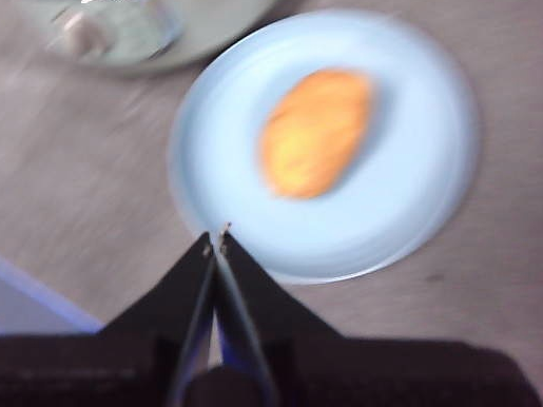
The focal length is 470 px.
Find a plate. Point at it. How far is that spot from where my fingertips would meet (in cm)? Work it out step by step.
Where the fingertips would meet: at (215, 244), depth ≈ 13.4 cm
Plate: at (398, 207), depth ≈ 31.6 cm
Forward = object depth - fingertip depth = 31.6 - 13.4 = 18.2 cm
Right of the fingertips ≈ 12.1 cm
Down from the fingertips ≈ 1.1 cm
Distance = sqrt(forward^2 + right^2 + down^2) = sqrt(18.2^2 + 12.1^2 + 1.1^2) = 21.9 cm
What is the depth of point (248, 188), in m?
0.349
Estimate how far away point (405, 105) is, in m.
0.343
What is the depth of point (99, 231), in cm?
37.1
